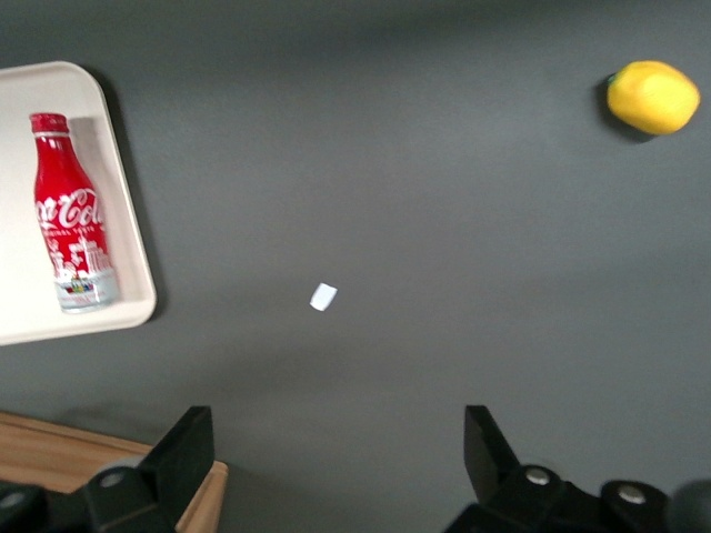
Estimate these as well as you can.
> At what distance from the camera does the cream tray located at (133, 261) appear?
In camera coordinates, the cream tray located at (133, 261) has a depth of 44.8 cm.
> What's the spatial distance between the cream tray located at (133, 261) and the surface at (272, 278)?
Going straight from the cream tray located at (133, 261) to the surface at (272, 278) covers 14.6 cm.
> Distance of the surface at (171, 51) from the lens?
The surface at (171, 51) appears at a camera distance of 40.5 cm.
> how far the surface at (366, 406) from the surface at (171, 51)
The surface at (171, 51) lies at a distance from the surface at (366, 406) of about 42.1 cm.
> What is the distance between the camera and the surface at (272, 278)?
The estimated depth of the surface at (272, 278) from the camera is 45.5 cm.
